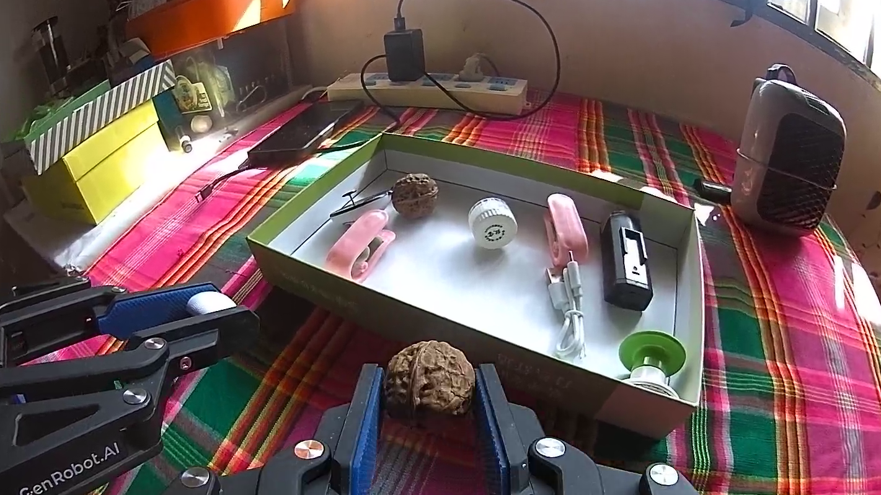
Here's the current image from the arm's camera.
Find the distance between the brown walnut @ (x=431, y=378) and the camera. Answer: 10.6 cm
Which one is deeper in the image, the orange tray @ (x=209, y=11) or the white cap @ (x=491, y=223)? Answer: the orange tray
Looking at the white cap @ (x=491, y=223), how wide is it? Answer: 2.7 cm
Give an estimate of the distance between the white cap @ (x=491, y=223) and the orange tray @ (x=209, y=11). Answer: 45.7 cm
